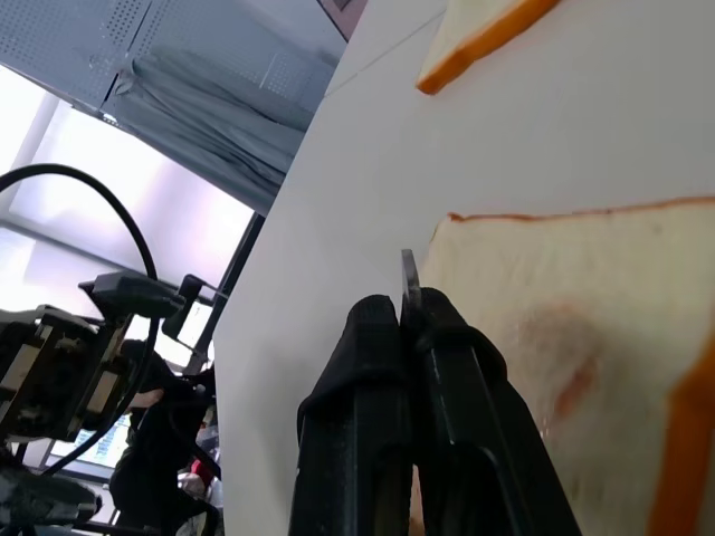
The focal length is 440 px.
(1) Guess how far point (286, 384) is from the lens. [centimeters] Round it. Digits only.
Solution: 30
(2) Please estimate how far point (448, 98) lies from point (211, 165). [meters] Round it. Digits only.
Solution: 1.06
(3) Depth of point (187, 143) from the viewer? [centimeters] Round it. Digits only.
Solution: 118
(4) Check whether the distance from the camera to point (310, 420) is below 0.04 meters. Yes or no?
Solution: no
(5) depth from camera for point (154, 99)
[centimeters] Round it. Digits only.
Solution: 115
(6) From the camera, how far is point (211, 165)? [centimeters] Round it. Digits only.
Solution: 119
